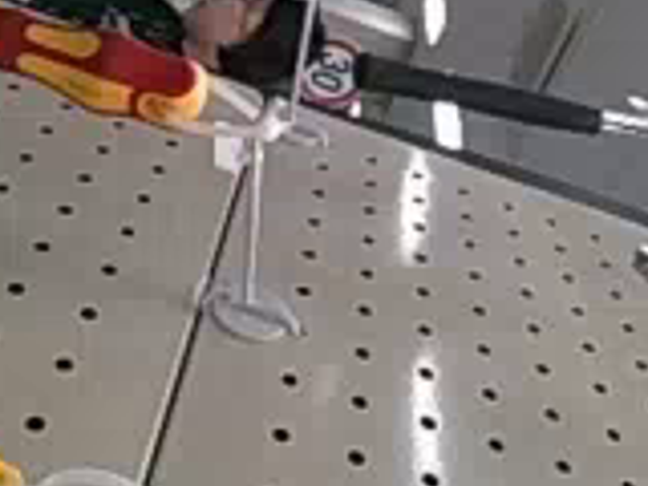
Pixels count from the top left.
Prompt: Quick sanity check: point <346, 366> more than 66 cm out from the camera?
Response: no

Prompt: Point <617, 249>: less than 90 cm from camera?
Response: yes

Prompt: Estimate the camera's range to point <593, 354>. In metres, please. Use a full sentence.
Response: In camera coordinates, point <593, 354> has a depth of 0.434 m.

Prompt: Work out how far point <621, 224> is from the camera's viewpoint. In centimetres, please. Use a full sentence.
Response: Point <621, 224> has a depth from the camera of 56.4 cm.

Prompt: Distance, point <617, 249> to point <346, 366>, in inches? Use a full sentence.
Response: Between point <617, 249> and point <346, 366>, the distance is 9.5 in.

